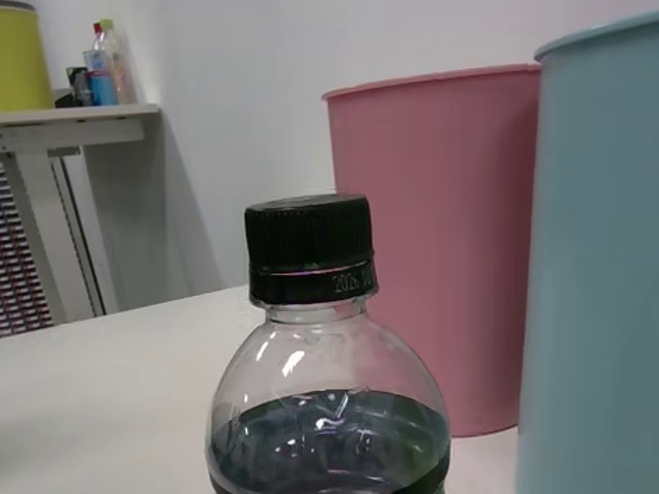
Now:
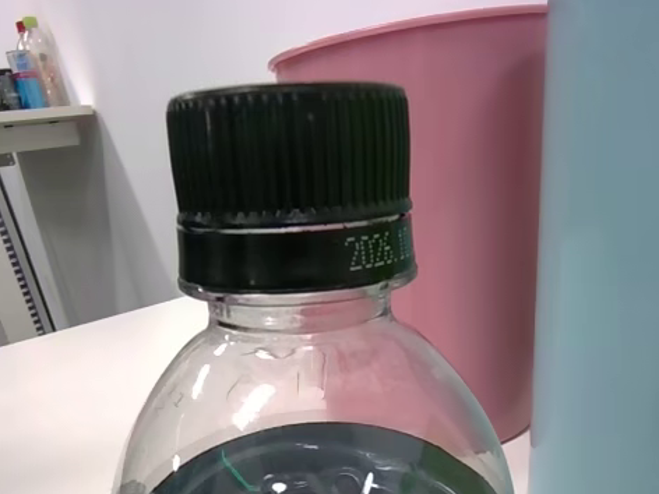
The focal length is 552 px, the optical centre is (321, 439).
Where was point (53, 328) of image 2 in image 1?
[104, 311]
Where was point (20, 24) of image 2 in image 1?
[97, 25]
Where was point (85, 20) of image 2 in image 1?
[158, 25]
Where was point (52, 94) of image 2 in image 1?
[121, 91]
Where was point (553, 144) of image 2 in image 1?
[541, 185]
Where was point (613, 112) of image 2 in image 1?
[579, 168]
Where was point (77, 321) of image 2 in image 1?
[128, 306]
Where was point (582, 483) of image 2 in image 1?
[554, 461]
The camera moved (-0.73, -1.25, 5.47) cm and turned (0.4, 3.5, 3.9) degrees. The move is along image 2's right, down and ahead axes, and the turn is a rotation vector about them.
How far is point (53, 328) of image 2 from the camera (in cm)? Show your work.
In image 1: (104, 311)
Lens distortion: small
Without the rotation = (104, 311) rotated by (-0.4, -3.5, -3.9) degrees = (56, 328)
Disparity in x = 56 - 53 = 3 px, too small to triangulate
Depth by eye ≈ 312.7 cm
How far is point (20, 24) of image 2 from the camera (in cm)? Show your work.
In image 1: (97, 25)
Lens distortion: too large to triangulate
Depth by eye ≈ 134.3 cm
